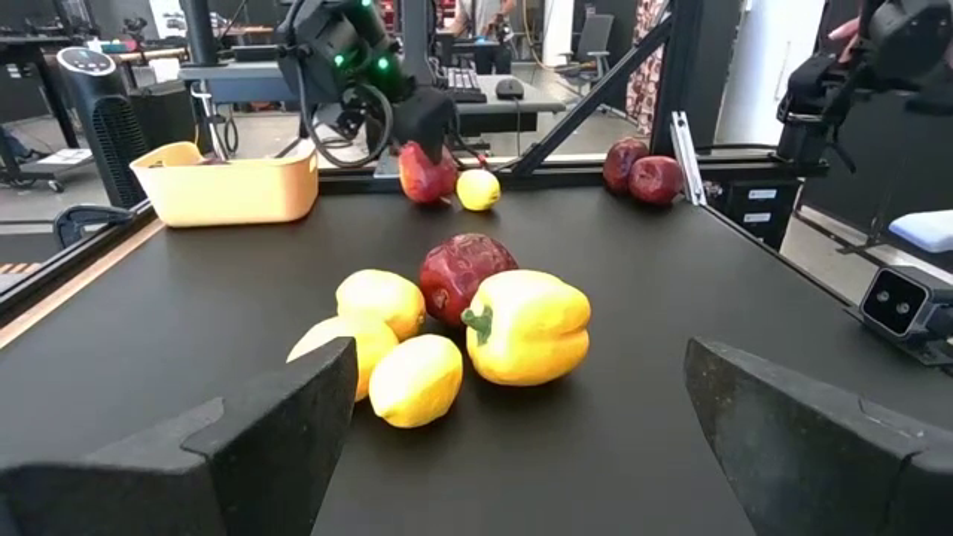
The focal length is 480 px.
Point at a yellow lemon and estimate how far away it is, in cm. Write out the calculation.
Location: (419, 372)
Edge pixels: (373, 404), (462, 359)
Size in pixels = sqrt((462 - 373)^2 + (404 - 359)^2) = 100 px
Physical size: about 6.2 cm
Depth = focal length * physical size / size in pixels = 480 * 6.2 / 100 = 29.8 cm
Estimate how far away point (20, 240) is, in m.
2.47
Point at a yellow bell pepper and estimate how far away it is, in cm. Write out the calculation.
Location: (527, 313)
Edge pixels: (468, 327), (584, 327)
Size in pixels = 584 - 468 = 116 px
Physical size: about 7.7 cm
Depth = focal length * physical size / size in pixels = 480 * 7.7 / 116 = 31.9 cm
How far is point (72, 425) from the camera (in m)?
0.31
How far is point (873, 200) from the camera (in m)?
2.44
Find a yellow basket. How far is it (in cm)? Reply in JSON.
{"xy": [240, 192], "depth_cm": 55.7}
